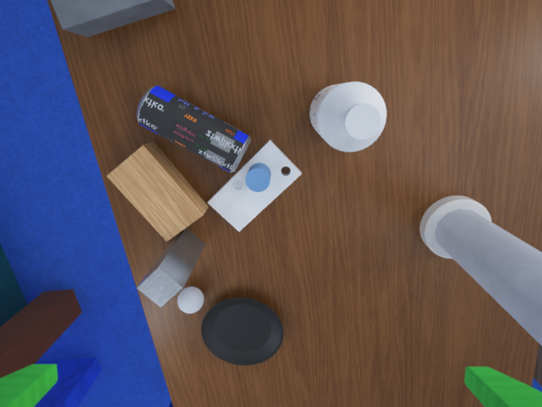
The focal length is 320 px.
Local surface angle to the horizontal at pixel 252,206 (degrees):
0 degrees
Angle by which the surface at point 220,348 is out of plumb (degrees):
63 degrees
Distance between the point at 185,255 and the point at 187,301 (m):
0.093 meters
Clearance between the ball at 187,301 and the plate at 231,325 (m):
0.015 meters
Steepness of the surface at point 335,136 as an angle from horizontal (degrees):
55 degrees
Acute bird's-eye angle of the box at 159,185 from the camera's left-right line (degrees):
53 degrees
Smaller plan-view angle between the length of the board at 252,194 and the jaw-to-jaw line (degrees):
46 degrees
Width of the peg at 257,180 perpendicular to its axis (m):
0.031 meters
